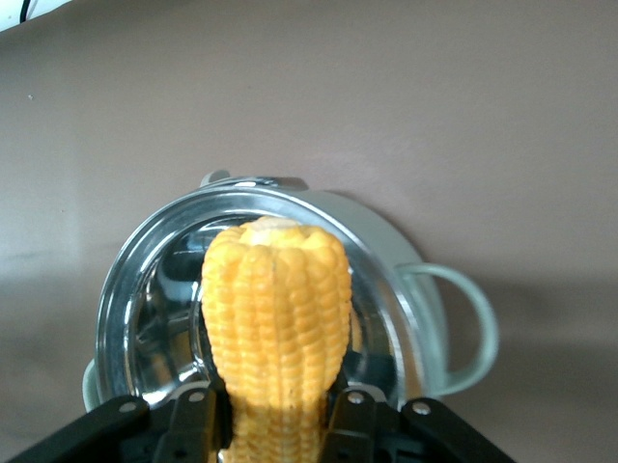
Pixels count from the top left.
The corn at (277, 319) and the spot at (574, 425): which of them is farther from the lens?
spot at (574, 425)

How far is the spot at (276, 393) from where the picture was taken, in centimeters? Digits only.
11.6

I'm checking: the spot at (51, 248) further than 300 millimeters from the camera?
yes

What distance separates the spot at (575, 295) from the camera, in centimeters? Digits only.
27.8

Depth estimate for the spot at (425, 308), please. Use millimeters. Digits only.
201

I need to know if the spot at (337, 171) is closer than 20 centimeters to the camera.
no

